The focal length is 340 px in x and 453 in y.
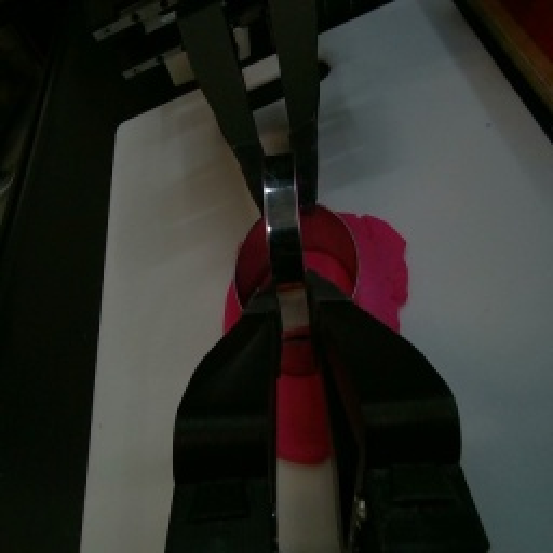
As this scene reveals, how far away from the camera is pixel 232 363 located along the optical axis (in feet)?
0.302

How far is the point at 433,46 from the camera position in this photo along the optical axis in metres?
0.266

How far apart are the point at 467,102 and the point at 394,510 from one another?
0.807 feet

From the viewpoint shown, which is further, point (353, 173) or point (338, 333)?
point (353, 173)

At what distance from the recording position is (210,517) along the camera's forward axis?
6.7 centimetres

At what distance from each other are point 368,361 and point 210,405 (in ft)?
0.136

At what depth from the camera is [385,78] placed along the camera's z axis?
0.872ft

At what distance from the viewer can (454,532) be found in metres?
0.063

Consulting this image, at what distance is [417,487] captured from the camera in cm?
6.9

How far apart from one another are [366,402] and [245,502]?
0.099 ft

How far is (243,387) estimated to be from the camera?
0.082 meters

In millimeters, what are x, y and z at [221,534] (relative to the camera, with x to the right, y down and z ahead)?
(-10, 37, 64)

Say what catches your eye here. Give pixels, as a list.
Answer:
- cutter [329,238]
- dough [381,260]

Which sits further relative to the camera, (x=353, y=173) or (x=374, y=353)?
(x=353, y=173)

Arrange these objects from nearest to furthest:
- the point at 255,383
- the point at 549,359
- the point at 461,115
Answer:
the point at 255,383, the point at 549,359, the point at 461,115

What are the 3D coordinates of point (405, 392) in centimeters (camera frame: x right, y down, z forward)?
(3.0, 2.0, 7.6)

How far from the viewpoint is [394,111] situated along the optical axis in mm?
253
